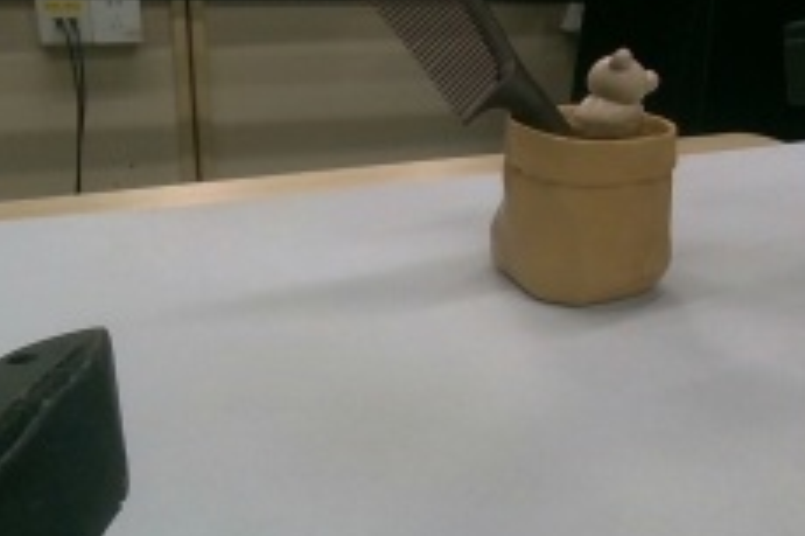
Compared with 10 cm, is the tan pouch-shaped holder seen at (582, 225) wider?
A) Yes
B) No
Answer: B) No
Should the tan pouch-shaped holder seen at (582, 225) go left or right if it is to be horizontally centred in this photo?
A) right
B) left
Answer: B) left
